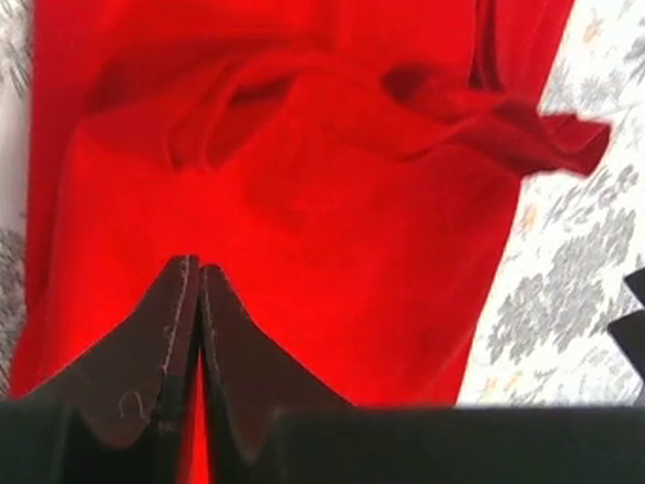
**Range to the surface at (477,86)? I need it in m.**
~0.294 metres

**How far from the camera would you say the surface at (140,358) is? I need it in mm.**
~91 millimetres

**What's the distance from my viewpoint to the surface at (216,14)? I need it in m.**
~0.202 metres

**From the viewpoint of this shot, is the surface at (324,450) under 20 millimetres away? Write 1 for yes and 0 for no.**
0

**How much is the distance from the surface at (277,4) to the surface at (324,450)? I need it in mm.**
~197 millimetres

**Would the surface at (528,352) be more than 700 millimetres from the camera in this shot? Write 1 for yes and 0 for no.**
0

